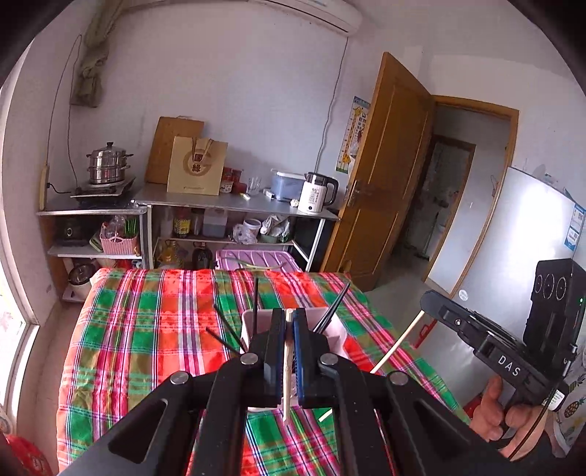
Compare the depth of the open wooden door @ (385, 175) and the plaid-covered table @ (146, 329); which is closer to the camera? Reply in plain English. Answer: Comparing the open wooden door @ (385, 175) and the plaid-covered table @ (146, 329), the smaller distance from the camera belongs to the plaid-covered table.
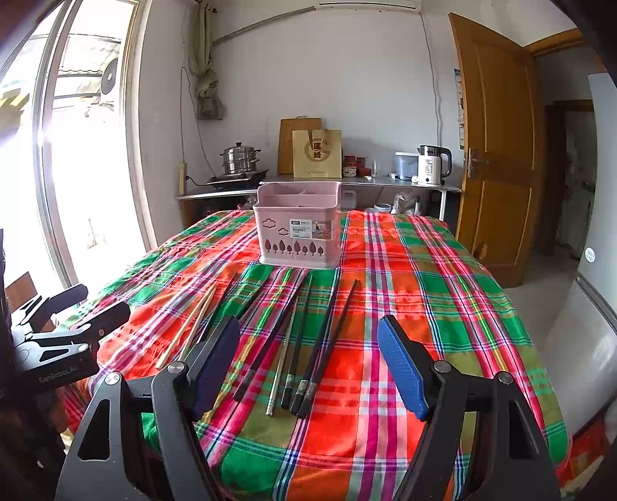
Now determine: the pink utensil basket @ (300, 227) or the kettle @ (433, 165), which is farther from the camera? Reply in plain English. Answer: Between the pink utensil basket @ (300, 227) and the kettle @ (433, 165), the more distant from the lens is the kettle.
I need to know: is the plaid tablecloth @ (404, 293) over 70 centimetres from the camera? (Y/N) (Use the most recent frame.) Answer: N
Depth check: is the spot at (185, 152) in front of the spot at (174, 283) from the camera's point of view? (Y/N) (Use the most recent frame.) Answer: N
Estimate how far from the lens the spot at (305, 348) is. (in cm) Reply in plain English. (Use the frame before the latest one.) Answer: The distance between the lens and the spot at (305, 348) is 8.5 centimetres.
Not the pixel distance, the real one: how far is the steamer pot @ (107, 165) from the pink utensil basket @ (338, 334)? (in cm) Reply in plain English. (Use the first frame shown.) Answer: The vector from the steamer pot @ (107, 165) to the pink utensil basket @ (338, 334) has a length of 129.9 centimetres.
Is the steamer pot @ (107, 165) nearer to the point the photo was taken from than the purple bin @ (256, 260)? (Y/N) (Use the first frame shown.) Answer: Y
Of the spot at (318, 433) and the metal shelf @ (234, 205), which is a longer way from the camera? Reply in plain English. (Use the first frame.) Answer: Out of the spot at (318, 433) and the metal shelf @ (234, 205), the one further from the camera is the metal shelf @ (234, 205).
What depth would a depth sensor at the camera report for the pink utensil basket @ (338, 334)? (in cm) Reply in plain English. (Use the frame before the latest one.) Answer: Relative to the camera, the pink utensil basket @ (338, 334) sits at a depth of 33.1 centimetres.
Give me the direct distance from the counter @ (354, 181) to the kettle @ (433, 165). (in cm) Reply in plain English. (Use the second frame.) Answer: From the counter @ (354, 181) to the kettle @ (433, 165) it is 48.2 centimetres.
